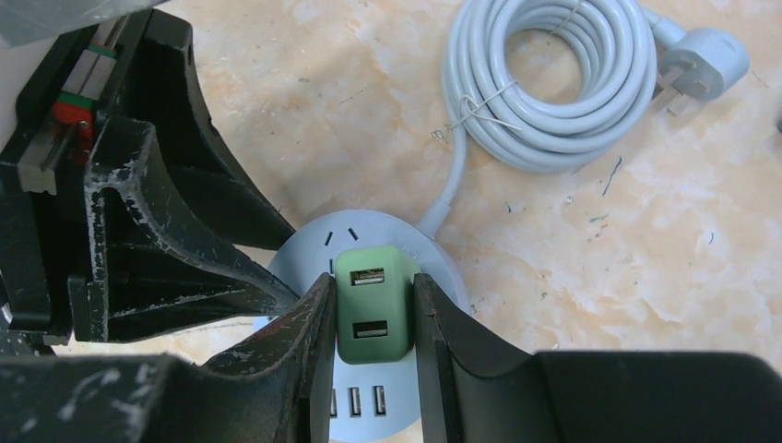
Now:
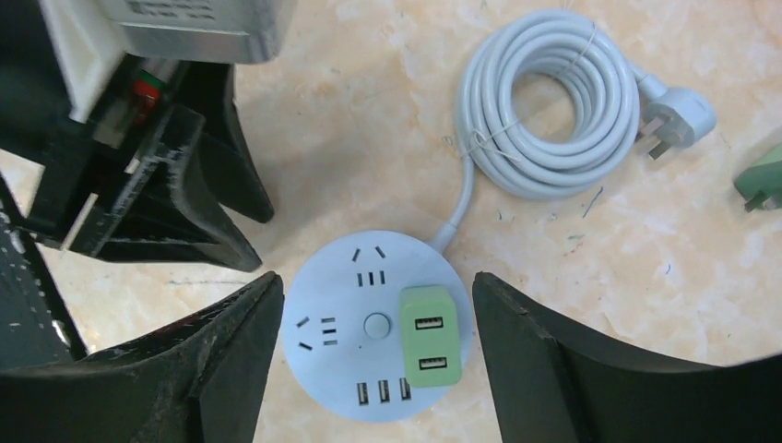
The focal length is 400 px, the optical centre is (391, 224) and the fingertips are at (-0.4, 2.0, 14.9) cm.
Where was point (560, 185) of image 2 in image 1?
[570, 153]
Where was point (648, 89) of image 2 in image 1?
[664, 35]
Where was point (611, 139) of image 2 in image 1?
[626, 93]
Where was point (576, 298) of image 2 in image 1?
[609, 287]
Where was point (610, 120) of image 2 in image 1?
[623, 68]
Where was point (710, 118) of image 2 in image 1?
[742, 58]
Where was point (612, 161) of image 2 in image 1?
[629, 119]
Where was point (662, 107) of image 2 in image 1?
[682, 53]
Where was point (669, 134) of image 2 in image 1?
[692, 85]
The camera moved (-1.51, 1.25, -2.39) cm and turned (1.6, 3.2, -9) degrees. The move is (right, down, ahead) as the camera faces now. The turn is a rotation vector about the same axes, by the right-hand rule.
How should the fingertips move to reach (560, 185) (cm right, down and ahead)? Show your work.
In image 1: (570, 153)
Lens distortion: small
Corrected for the turn = (570, 153) rotated by (-1.6, -3.2, 9) degrees = (551, 192)
Parallax in x = 551 - 560 = -9 px, too small to triangulate
Depth: about 22.9 cm
Right of the camera = (x - centre x) * depth / focal length = (560 - 391) * 22.9 / 400 = 9.7 cm
Down from the camera = (y - centre y) * depth / focal length = (185 - 224) * 22.9 / 400 = -2.2 cm
Offset = (right, down, depth) - fingertips = (9.7, -2.2, 22.9) - (-0.4, 2.0, 14.9) = (10.1, -4.2, 8.0) cm
Between the fingers? no
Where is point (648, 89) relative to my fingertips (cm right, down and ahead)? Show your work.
In image 1: (664, 35)
Lens distortion: small
Corrected for the turn = (664, 35) rotated by (-1.6, -3.2, 9) degrees = (653, 96)
Parallax in y = 96 - 89 = 7 px, too small to triangulate
Depth: about 24.5 cm
Right of the camera: about 16.0 cm
Down from the camera: about -8.4 cm
Offset = (right, down, depth) - fingertips = (16.0, -8.4, 24.5) - (-0.4, 2.0, 14.9) = (16.4, -10.4, 9.6) cm
Between the fingers? no
